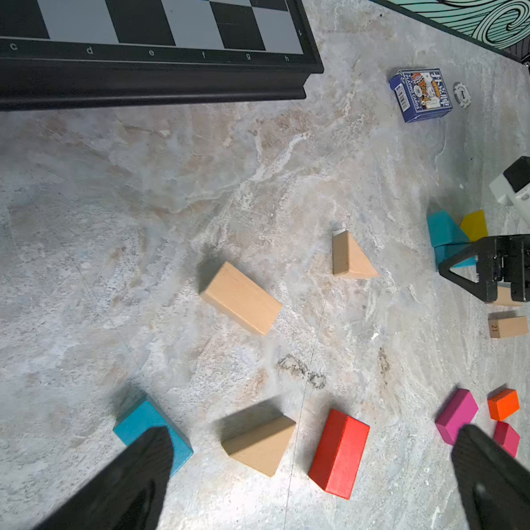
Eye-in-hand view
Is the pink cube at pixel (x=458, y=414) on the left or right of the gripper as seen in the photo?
right
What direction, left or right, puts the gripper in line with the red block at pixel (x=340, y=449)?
right
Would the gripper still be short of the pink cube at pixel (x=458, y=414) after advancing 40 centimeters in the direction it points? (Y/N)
N
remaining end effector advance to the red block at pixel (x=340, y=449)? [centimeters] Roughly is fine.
10 centimeters
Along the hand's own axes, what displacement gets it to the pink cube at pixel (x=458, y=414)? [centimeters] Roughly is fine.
18 centimeters right, 21 centimeters down, 18 centimeters forward
